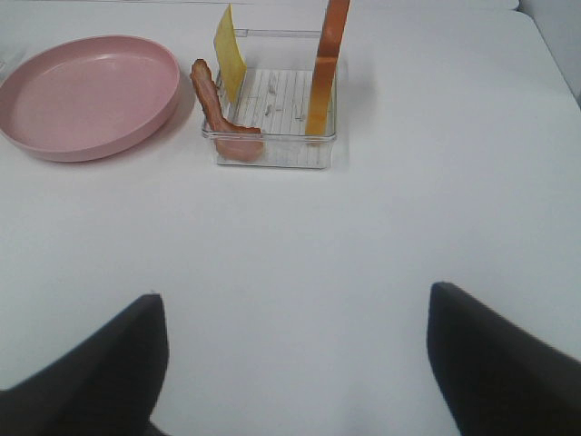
(1) Where along the depth axis is pixel <49, 357>, counting from the camera? Measure in cm. Number only.
Solution: 35.2
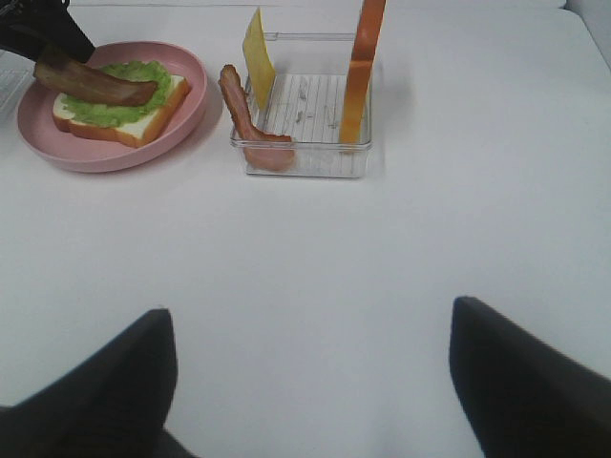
(2) Where along the depth axis is pixel <229, 426>, counting from the camera? Measure in cm. Number only.
Solution: 32.9
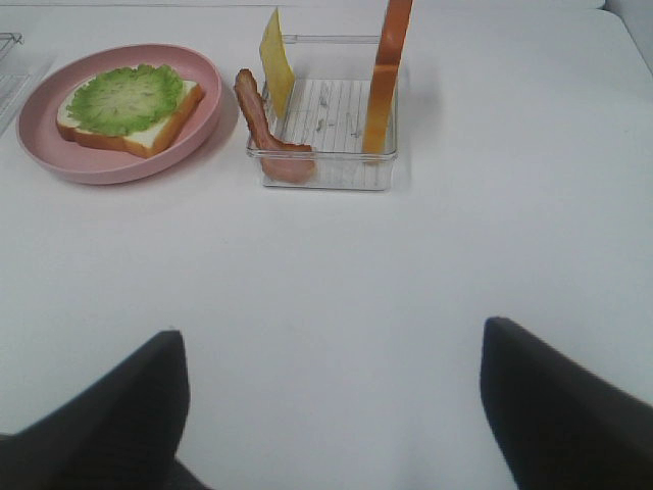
(3) Where along the depth axis is pixel <329, 237>, counting from the camera? Measure in cm. Number only.
Solution: 44.0
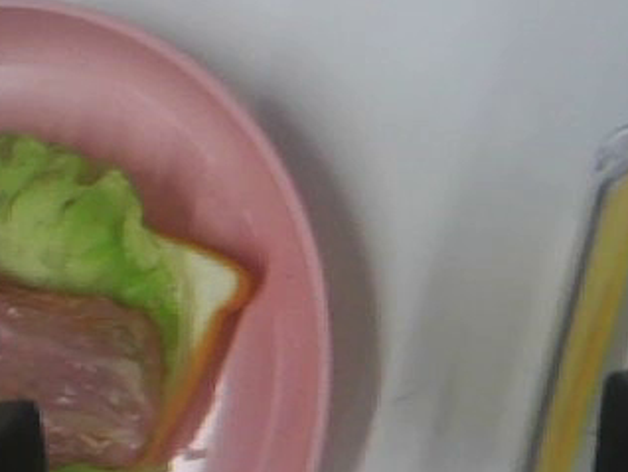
(4) Where along the depth axis is pixel <87, 236>, counting from the camera? Measure in cm. Number only.
Solution: 26.6
